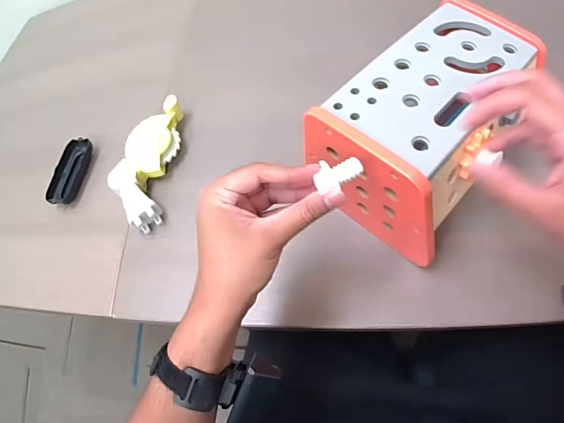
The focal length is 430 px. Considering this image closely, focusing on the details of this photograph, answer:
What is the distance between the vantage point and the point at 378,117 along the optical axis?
370 millimetres

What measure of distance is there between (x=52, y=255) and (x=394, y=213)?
48.9cm

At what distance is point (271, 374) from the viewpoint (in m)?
0.34

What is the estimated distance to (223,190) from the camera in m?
0.33

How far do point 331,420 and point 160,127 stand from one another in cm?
43.8

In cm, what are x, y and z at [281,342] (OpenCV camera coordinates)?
(-0.2, 15.9, 50.5)

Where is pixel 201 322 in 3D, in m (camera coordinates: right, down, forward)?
(-0.062, 0.084, 0.316)

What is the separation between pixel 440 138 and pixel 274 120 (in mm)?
303

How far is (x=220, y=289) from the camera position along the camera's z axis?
1.035ft

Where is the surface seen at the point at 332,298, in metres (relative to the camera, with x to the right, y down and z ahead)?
(0.055, 0.096, 0.463)

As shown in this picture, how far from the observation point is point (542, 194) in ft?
0.75

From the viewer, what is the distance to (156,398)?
320 millimetres

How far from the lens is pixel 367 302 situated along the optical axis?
1.480 ft

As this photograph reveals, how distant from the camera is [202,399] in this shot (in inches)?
12.46

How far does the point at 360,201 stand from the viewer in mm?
442
